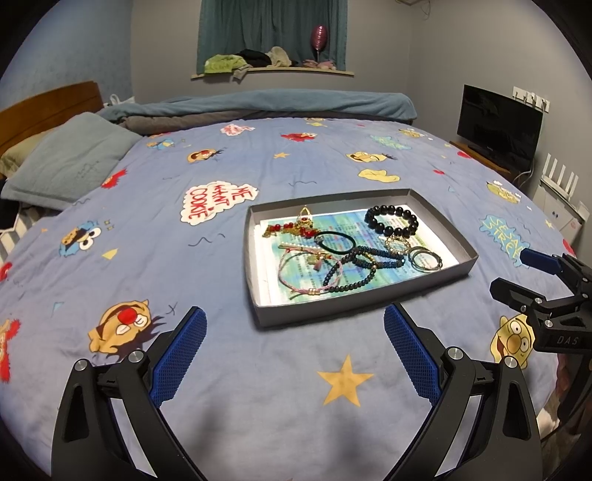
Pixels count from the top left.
The spot at (451, 197) lies at roughly 0.428 m from the camera.
In this image, the depth of the spot at (275, 61) is roughly 1.761 m.
The photo places the spot at (429, 157) at a depth of 0.639 m.
The camera sees the spot at (278, 96) at a depth of 1.007 m.
As far as I can tell, the spot at (161, 273) is 0.273 m from the camera.
Going straight from the spot at (161, 273) to the spot at (282, 96) covers 1.106 m.
